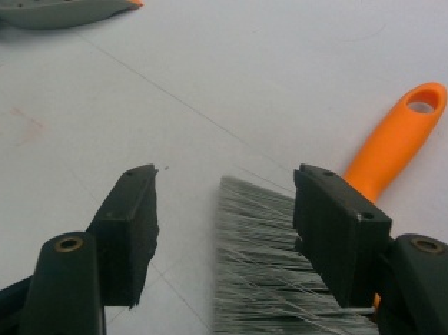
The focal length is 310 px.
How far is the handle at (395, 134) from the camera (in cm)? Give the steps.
Actual size ≈ 2.4 cm
Edges: (381, 123), (416, 151)
Apparent size = √((416 - 381)² + (151 - 123)²) = 45 px
Distance from the camera = focal length × actual size / apparent size = 310 × 2.4 / 45 = 16.5 cm
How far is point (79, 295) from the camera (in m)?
0.054
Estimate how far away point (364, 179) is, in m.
0.164
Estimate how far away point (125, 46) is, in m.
0.286
